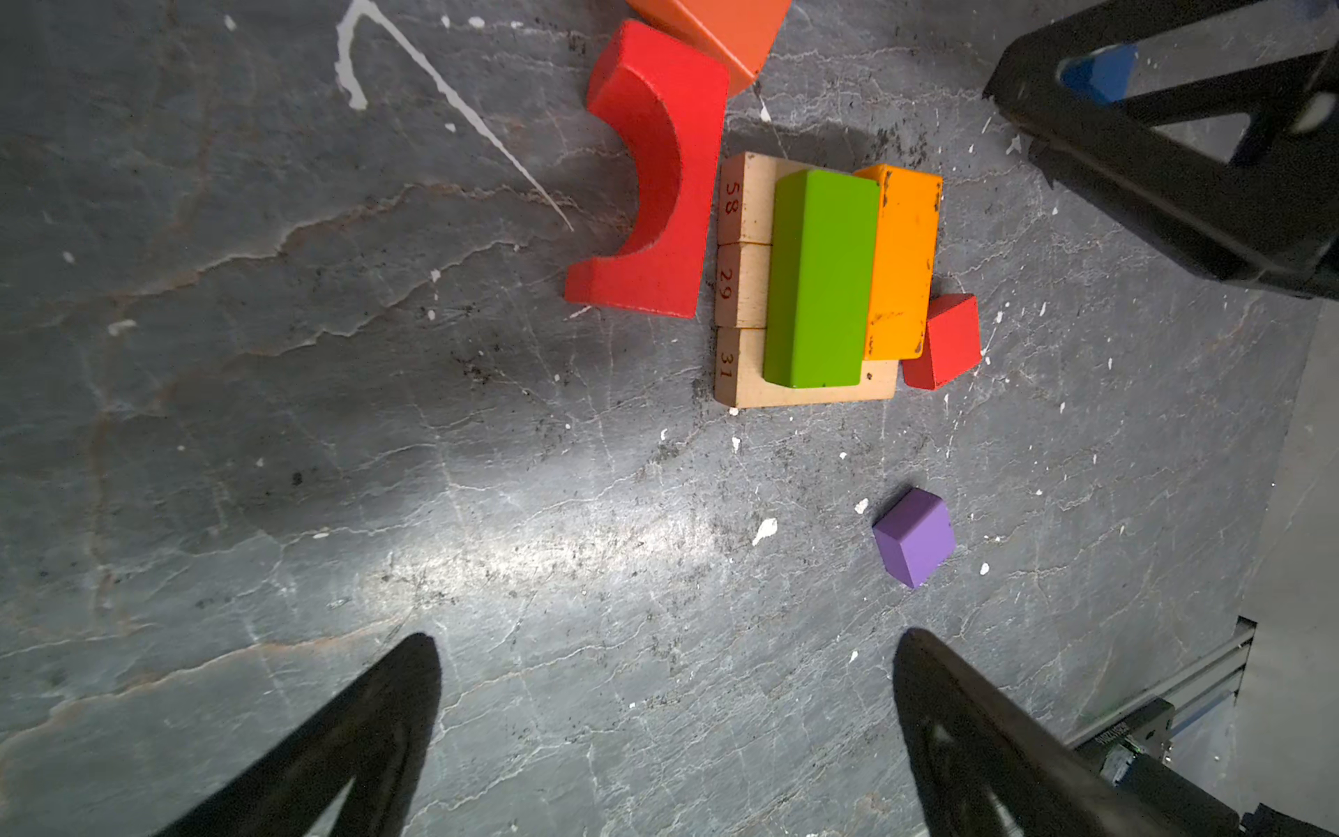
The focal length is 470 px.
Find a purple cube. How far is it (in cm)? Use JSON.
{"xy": [913, 533], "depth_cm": 20.4}
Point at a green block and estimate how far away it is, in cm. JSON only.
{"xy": [825, 219], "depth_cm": 13.9}
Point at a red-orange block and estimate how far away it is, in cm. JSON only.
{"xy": [950, 356], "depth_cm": 19.5}
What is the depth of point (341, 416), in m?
0.120
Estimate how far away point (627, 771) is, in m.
0.178
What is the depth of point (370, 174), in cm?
11.4
